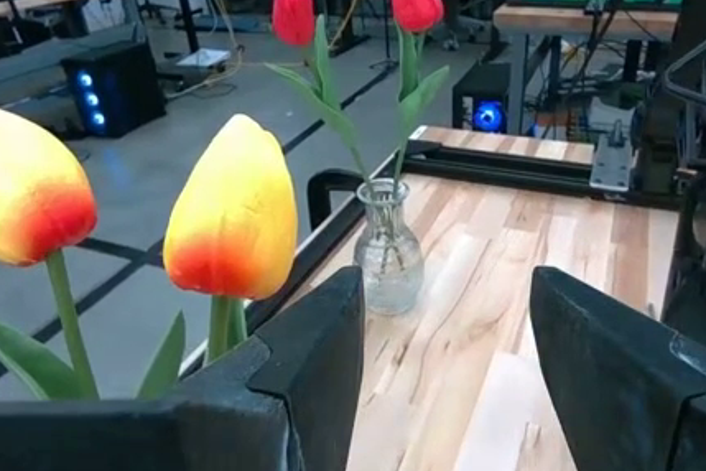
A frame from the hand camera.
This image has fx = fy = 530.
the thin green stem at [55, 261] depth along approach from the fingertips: 0.036 m.
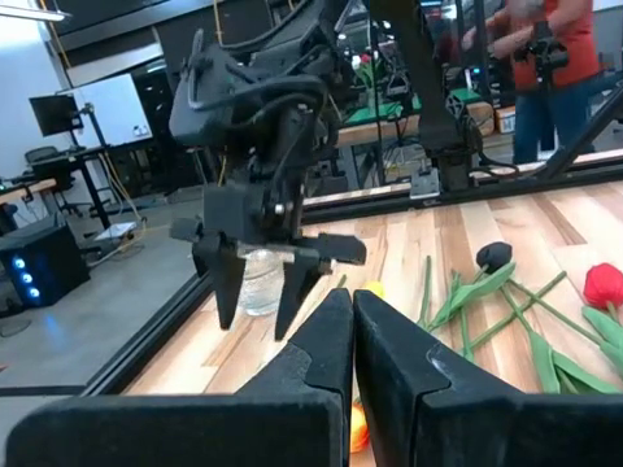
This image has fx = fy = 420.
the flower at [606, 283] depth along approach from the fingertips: 0.237 m.
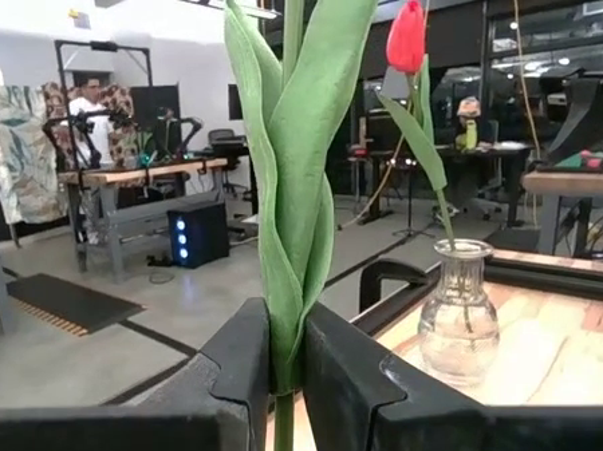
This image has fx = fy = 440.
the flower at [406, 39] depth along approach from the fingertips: 0.257 m.
